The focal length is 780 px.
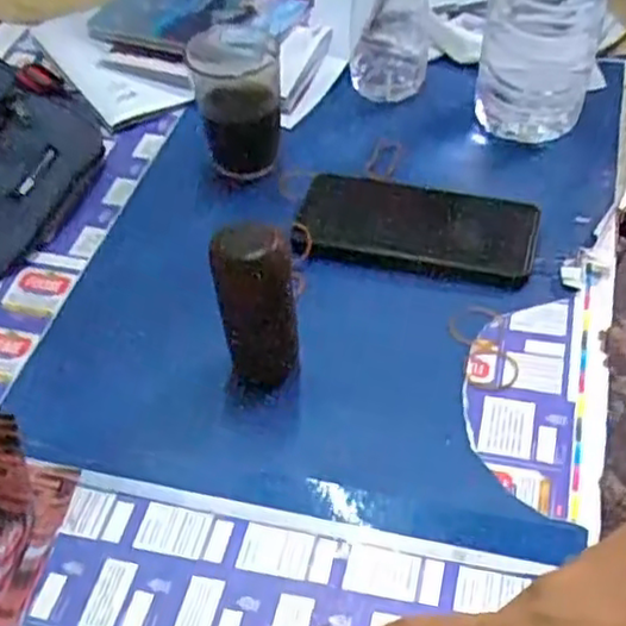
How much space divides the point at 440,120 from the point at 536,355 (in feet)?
0.80

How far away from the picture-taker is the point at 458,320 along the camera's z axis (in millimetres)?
525

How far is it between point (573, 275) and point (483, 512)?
0.19 meters

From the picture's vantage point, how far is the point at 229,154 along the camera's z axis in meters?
0.61

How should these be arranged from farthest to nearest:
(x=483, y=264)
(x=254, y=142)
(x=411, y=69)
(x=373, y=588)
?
(x=411, y=69)
(x=254, y=142)
(x=483, y=264)
(x=373, y=588)

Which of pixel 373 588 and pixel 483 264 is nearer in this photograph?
pixel 373 588

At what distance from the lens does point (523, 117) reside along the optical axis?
632 millimetres

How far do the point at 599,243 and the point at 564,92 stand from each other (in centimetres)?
13.7

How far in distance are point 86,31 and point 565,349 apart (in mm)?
525

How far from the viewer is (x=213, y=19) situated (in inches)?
29.52

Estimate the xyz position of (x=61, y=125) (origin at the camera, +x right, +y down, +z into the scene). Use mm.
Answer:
(-190, -138, 635)

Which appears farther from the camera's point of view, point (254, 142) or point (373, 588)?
point (254, 142)

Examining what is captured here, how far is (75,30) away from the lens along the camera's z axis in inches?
30.04

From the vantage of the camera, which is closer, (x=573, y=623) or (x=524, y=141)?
(x=573, y=623)

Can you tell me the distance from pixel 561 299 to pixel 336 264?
15.3 centimetres

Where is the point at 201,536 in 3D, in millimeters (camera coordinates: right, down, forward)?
(-60, 123, 419)

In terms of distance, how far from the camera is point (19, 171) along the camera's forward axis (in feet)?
1.96

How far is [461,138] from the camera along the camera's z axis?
64.8 centimetres

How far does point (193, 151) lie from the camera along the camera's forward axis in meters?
0.60

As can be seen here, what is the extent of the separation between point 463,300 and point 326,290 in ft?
0.30

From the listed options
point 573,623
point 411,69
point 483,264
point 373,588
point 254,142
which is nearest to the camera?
point 573,623

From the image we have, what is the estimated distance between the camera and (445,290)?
21.03 inches

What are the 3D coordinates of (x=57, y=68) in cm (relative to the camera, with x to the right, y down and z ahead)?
(-22.0, -20.7, 73.4)
